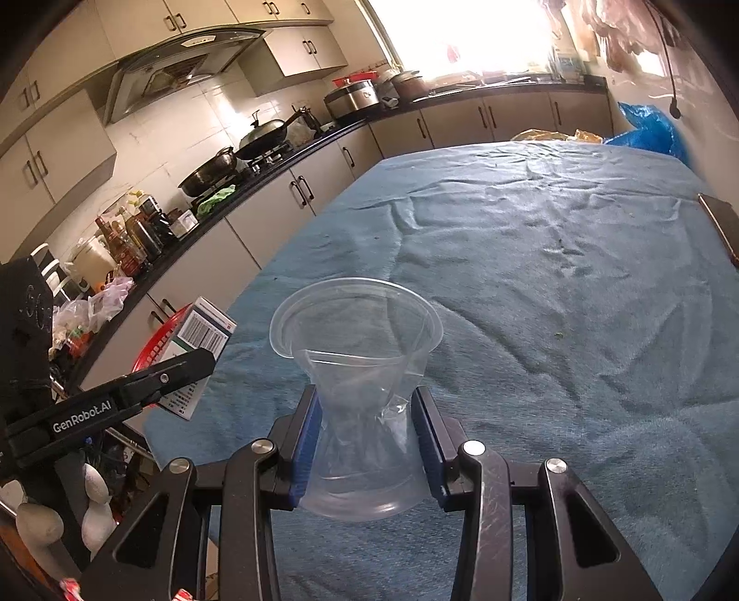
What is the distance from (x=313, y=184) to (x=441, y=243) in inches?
44.53

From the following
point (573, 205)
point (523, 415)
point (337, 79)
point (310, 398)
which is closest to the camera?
point (310, 398)

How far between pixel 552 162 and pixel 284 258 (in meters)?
0.440

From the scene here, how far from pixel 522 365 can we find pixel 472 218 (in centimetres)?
19.1

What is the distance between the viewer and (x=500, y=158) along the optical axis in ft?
1.248

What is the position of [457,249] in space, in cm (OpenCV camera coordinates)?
(8.6, -6.5, 25.0)

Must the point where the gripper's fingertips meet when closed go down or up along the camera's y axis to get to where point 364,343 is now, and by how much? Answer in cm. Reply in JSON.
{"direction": "up", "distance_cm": 2.4}

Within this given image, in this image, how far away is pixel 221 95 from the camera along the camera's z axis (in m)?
1.149

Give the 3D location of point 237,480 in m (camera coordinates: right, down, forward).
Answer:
(-0.034, 0.043, 0.061)

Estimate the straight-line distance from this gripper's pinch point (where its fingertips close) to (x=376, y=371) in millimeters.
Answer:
13

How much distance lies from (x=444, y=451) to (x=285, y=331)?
4.08 inches

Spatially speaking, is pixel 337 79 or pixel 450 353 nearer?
pixel 450 353

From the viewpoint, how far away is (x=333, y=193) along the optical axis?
1316 mm

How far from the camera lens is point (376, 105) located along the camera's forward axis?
142.5cm

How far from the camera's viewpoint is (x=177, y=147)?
3.439ft

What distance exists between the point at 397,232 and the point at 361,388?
0.770 feet

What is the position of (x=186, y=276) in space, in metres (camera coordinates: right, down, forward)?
(-0.593, -0.142, 0.803)

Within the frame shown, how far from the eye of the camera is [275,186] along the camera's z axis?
1040 mm

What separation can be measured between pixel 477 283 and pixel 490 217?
110 millimetres

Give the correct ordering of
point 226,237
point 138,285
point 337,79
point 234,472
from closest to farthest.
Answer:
point 234,472 → point 138,285 → point 226,237 → point 337,79

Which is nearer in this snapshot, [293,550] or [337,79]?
[293,550]

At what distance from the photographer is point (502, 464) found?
0.220 ft

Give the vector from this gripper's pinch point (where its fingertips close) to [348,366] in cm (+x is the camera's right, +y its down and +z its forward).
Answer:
(-0.8, -1.4, 0.4)

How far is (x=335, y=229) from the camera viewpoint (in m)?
0.390

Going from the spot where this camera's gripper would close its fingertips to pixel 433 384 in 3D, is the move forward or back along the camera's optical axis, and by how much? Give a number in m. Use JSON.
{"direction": "forward", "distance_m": 0.037}

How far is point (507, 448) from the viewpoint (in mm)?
120

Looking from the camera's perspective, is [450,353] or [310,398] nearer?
[310,398]
